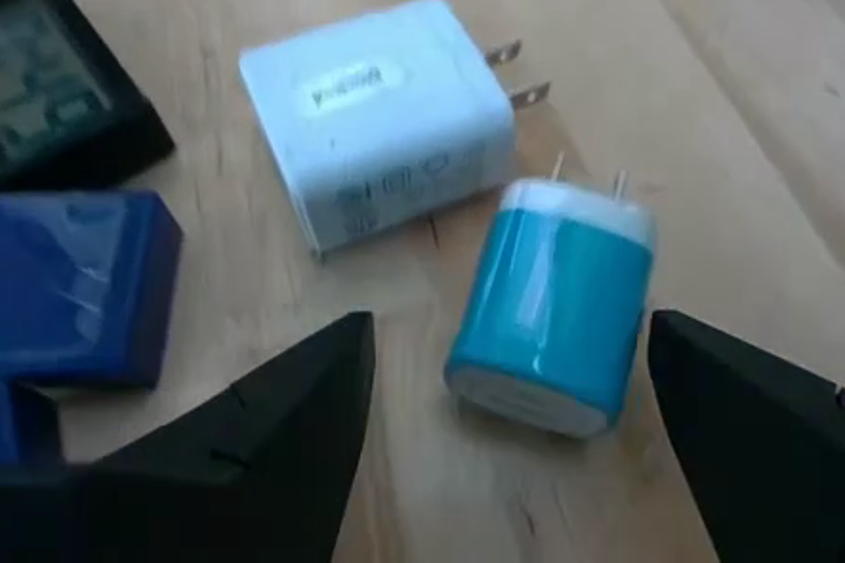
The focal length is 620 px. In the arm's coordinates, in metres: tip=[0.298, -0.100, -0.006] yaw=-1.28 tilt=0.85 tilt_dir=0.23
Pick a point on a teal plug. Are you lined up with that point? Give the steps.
Teal plug: pixel (554, 306)
Where the gripper would land if it went straight down: (516, 333)
Error right in the image ~ 0.003 m
Error up in the image ~ -0.002 m
Image right, in the arm's axes = (cos(yaw), sin(yaw)) = (cos(-1.28), sin(-1.28)) = (0.287, -0.958)
Image up, in the arm's axes = (-sin(yaw), cos(yaw)) = (0.958, 0.287)
Move = error right * image right + error up * image up = 0.003 * (0.287, -0.958) + (-0.002) * (0.958, 0.287) = (-0.001, -0.003) m
New position = tip + move = (0.298, -0.100) + (-0.001, -0.003) = (0.297, -0.103) m
Length of the move = sqrt((-0.001)**2 + (-0.003)**2) = 0.003 m
Lined up (within 0.02 m)? 0.003 < 0.02, so yes
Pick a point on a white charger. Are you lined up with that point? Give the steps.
White charger: pixel (378, 119)
Where the gripper would land if it went straight down: (516, 333)
Error right in the image ~ -0.026 m
Error up in the image ~ 0.032 m
Image right, in the arm's axes = (cos(yaw), sin(yaw)) = (cos(-1.28), sin(-1.28)) = (0.287, -0.958)
Image up, in the arm's axes = (-sin(yaw), cos(yaw)) = (0.958, 0.287)
Move = error right * image right + error up * image up = -0.026 * (0.287, -0.958) + 0.032 * (0.958, 0.287) = (0.023, 0.034) m
New position = tip + move = (0.298, -0.100) + (0.023, 0.034) = (0.321, -0.066) m
Length of the move = sqrt(0.023**2 + 0.034**2) = 0.041 m
Lined up (within 0.02 m)? 0.041 >= 0.02, so no
